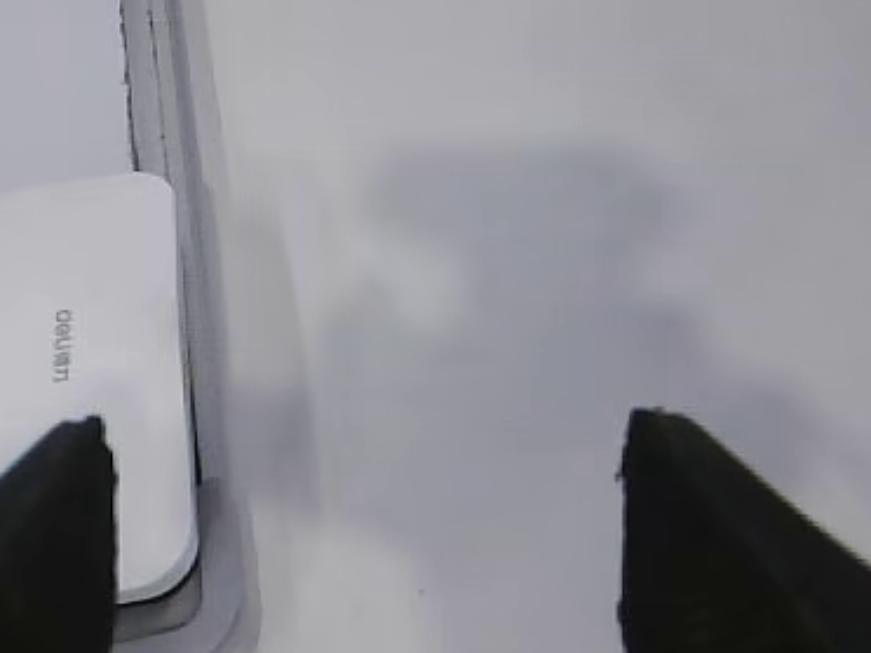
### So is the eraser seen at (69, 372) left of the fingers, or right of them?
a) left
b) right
a)

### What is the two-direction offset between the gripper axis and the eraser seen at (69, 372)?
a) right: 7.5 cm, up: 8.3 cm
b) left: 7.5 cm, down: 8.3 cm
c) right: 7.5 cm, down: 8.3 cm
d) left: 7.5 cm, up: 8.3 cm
b)

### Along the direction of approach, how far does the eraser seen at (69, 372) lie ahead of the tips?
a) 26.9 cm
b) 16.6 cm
b)

